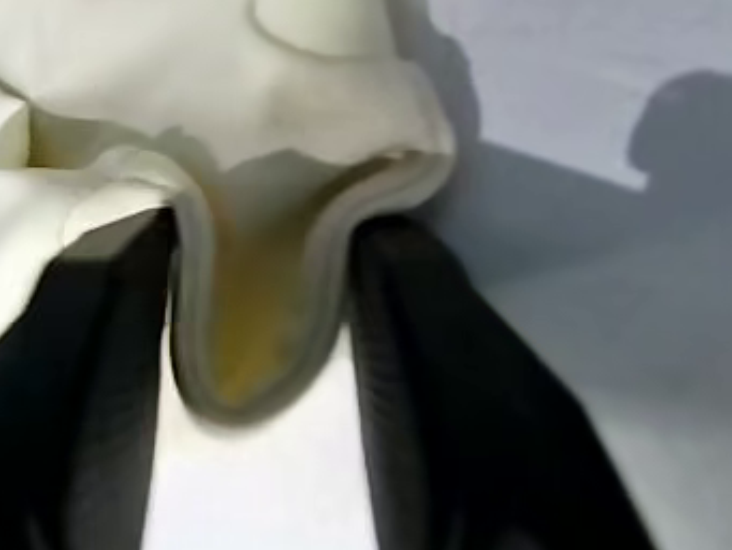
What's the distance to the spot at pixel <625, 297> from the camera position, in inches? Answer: From the viewpoint of this photo, the spot at pixel <625, 297> is 3.2 inches away.
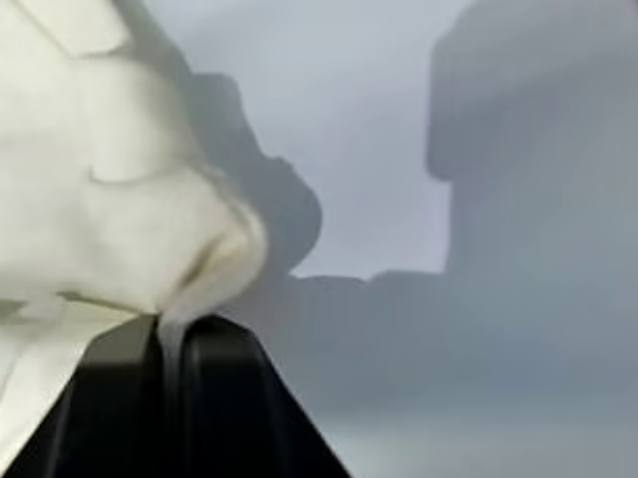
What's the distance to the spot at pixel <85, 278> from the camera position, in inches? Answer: From the viewpoint of this photo, the spot at pixel <85, 278> is 4.1 inches away.
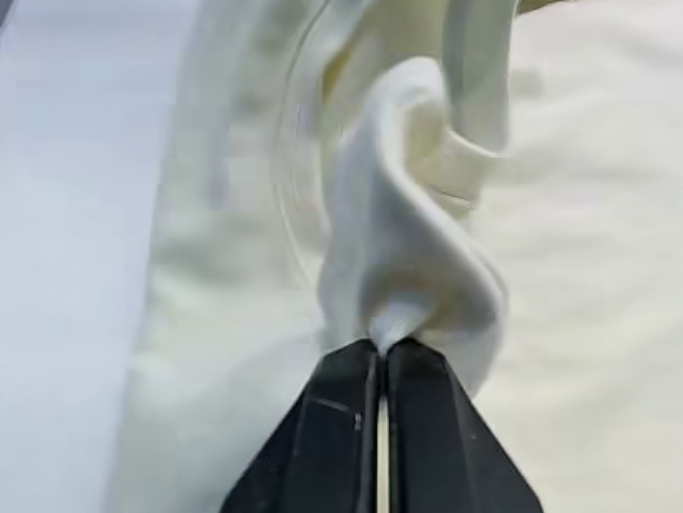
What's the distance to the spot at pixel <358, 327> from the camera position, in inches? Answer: From the viewpoint of this photo, the spot at pixel <358, 327> is 3.6 inches away.
